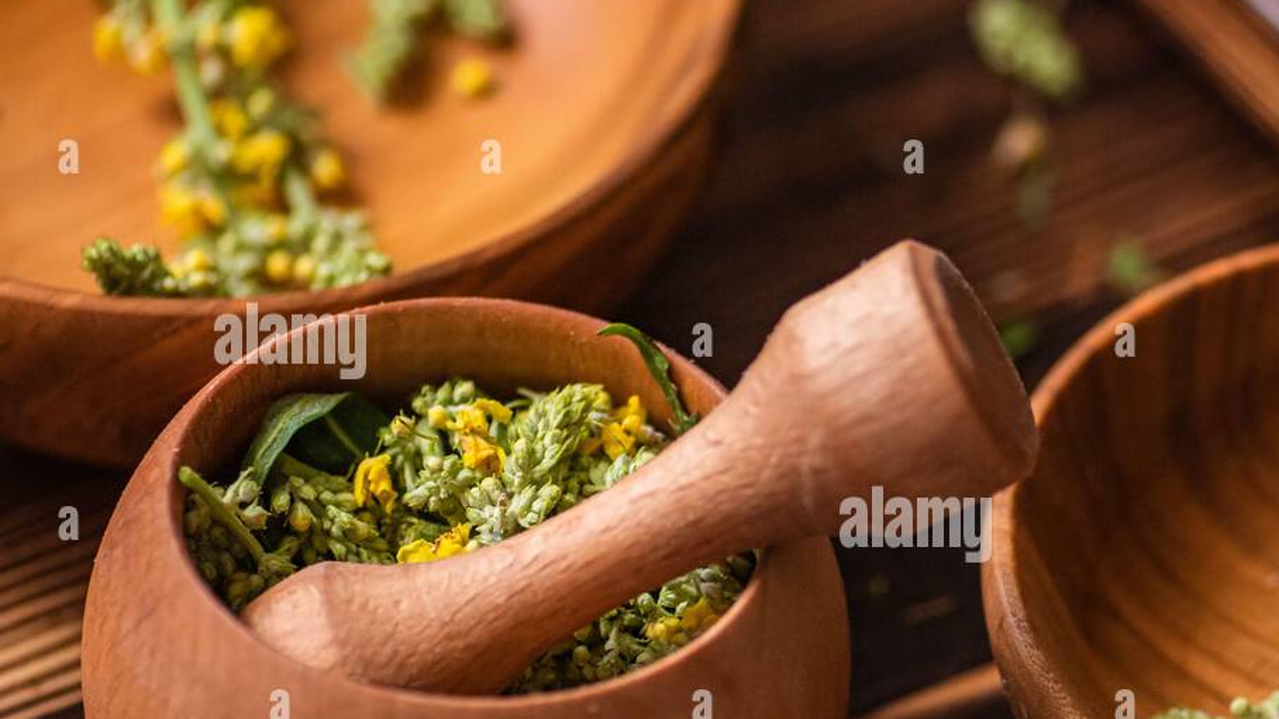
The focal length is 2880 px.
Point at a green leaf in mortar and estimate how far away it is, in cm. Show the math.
Position in the image: (316, 433)
Opposite edges: (248, 447), (386, 416)
Span in pixels = √((386 - 248)² + (447 - 416)²) = 141 px
Real span ≈ 2.2 cm
Depth = focal length · real span / span in pixels = 2880 · 2.2 / 141 = 44.9 cm
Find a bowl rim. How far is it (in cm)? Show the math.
Position in the image: (352, 683)
Opposite edges: (144, 461), (781, 571)
Span in pixels = √((781 - 144)² + (571 - 461)²) = 646 px
Real span ≈ 9.3 cm
Depth = focal length · real span / span in pixels = 2880 · 9.3 / 646 = 41.5 cm
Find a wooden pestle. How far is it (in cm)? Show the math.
Position in the image: (706, 489)
Opposite edges: (299, 660), (1002, 347)
Span in pixels = √((1002 - 299)² + (660 - 347)²) = 770 px
Real span ≈ 10.9 cm
Depth = focal length · real span / span in pixels = 2880 · 10.9 / 770 = 40.8 cm
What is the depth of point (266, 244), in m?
0.514
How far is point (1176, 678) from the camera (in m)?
0.489
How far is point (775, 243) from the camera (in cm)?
57.1
